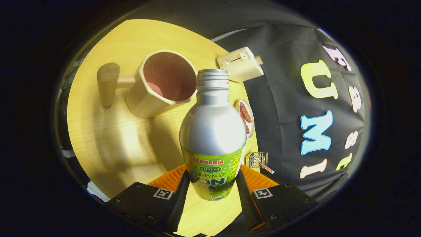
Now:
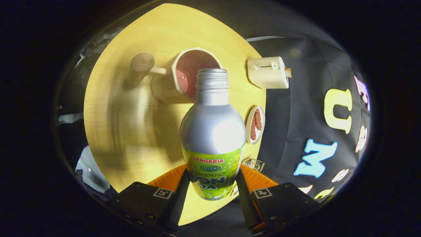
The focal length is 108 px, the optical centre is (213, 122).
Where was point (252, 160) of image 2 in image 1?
[254, 153]
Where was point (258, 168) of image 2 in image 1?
[263, 159]
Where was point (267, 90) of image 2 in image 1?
[244, 82]
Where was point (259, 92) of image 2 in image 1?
[237, 86]
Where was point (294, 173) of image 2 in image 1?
[302, 153]
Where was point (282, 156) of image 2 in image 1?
[282, 140]
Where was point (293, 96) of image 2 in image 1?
[271, 81]
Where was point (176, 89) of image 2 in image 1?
[152, 95]
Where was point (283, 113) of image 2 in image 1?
[267, 100]
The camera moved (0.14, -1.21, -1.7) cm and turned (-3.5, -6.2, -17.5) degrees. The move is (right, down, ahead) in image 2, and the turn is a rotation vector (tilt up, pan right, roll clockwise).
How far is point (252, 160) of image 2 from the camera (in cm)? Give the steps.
Match in image 1: (254, 153)
Lens distortion: too large to triangulate
Depth ≈ 46.5 cm
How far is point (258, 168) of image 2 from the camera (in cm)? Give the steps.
Match in image 1: (263, 159)
Lens distortion: too large to triangulate
Depth ≈ 43.2 cm
